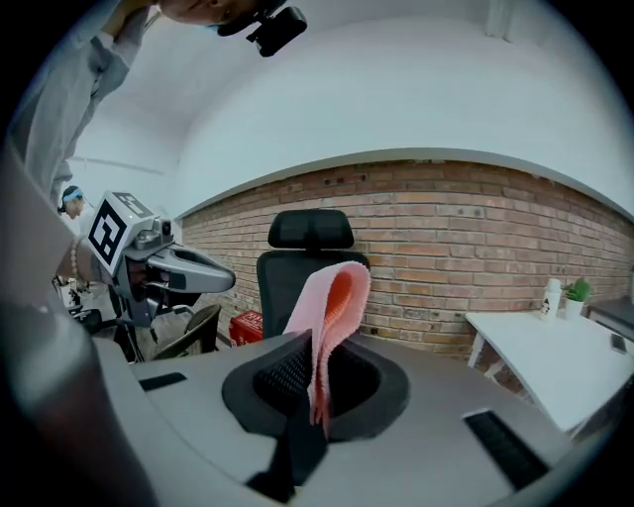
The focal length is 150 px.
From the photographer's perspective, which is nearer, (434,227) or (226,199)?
(434,227)

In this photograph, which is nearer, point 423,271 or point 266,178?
point 423,271

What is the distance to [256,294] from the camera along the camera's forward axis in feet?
3.469

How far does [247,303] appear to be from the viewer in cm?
111.2

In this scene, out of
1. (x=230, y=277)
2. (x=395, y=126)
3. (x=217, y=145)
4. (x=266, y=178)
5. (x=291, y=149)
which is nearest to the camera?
(x=230, y=277)

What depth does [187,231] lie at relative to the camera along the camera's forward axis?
166.2 cm

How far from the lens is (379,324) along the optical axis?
2.270ft

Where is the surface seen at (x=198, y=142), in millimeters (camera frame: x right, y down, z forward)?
(-1417, -1321, 1212)

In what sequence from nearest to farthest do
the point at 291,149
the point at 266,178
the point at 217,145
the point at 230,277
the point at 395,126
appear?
the point at 230,277 < the point at 395,126 < the point at 291,149 < the point at 266,178 < the point at 217,145

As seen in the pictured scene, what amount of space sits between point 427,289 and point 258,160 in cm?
118.2

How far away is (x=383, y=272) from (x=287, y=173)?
0.754m

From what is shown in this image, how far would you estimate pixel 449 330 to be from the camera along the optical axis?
542 millimetres

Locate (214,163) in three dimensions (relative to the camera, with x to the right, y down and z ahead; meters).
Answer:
(-0.924, -0.799, 1.034)

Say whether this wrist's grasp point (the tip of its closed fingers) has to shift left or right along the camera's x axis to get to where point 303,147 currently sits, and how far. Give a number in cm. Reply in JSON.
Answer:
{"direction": "left", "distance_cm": 7.7}

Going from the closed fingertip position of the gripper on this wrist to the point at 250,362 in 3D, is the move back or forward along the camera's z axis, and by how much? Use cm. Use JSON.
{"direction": "back", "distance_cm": 5.1}

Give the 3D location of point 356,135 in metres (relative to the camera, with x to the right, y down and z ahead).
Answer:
(0.165, -0.547, 0.567)

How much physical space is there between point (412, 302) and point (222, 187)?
1.461 m

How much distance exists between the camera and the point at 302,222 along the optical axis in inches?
25.32

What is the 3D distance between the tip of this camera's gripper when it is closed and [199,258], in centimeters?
19.3

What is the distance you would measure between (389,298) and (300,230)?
0.530 metres

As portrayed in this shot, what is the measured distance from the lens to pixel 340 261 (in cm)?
70.9

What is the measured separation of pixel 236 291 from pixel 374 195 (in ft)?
4.133

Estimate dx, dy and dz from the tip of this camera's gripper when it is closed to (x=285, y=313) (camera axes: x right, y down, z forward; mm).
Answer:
(-149, 215, 543)

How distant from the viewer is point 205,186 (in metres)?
1.117

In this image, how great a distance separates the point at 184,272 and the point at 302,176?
2.901 ft

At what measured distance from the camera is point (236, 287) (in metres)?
1.166
